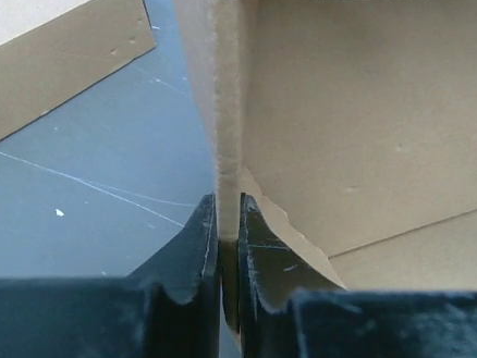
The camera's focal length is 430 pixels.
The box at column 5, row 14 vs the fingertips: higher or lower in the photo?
higher
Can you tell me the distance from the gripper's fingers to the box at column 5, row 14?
about 22.7 cm
